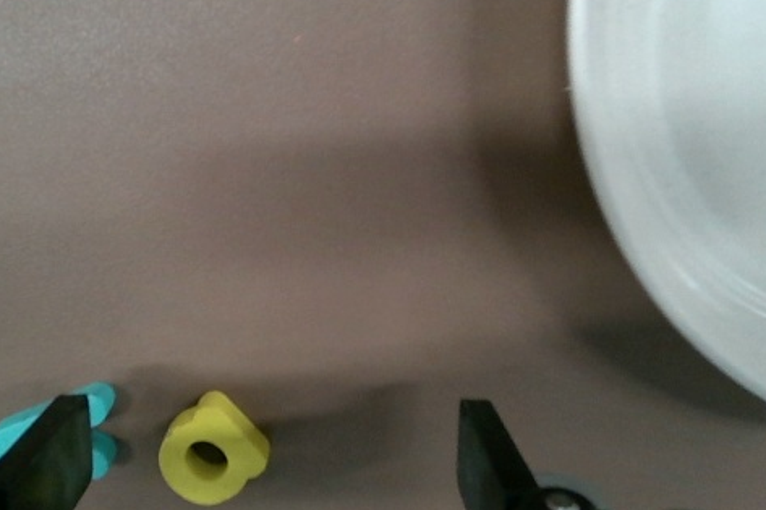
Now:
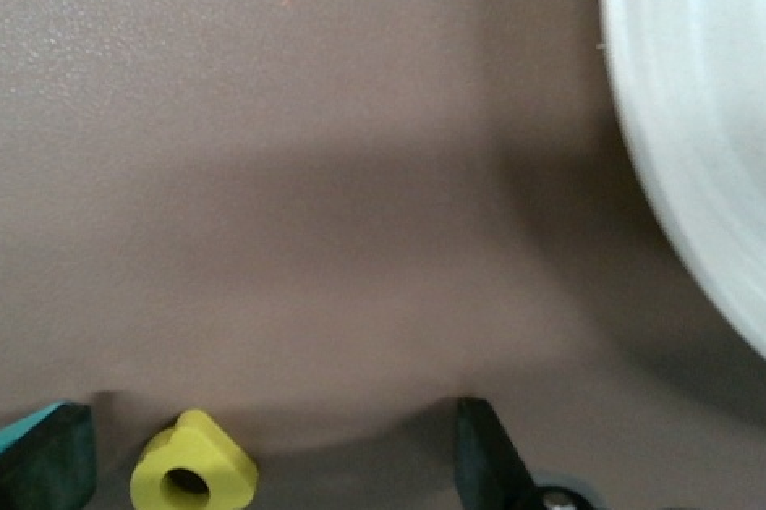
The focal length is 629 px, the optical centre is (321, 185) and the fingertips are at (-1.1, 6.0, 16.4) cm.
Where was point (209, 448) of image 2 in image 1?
[227, 424]
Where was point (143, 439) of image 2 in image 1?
[169, 416]
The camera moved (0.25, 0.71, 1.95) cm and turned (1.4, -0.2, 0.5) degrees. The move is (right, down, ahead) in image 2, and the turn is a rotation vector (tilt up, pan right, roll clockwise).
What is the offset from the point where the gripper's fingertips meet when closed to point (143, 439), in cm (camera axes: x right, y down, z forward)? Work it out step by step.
In image 1: (169, 416)
Lens distortion: small
Without the rotation = (169, 416) rotated by (-1.4, 0.2, -0.5) degrees = (172, 435)
Parallax in x = 172 - 143 = 29 px
Pixels from centre = 172 - 321 = -149 px
Depth = (focal length * move right - pixels from centre * move ahead) / parallax = (629 * 0.25 - (-149) * 1.95) / 29 = (157.25 - (-290.55)) / 29 = 447.8 / 29 = 15.4 cm
Right of the camera = (x - centre x) * depth / focal length = (143 - 321) * 15.4 / 629 = -4.4 cm
Down from the camera = (y - centre y) * depth / focal length = (439 - 185) * 15.4 / 629 = 6.2 cm
Offset = (right, down, depth) - fingertips = (-4.4, 6.2, 15.4) - (-1.1, 6.0, 16.4) = (-3.3, 0.2, -1.0) cm
Between the fingers? maybe
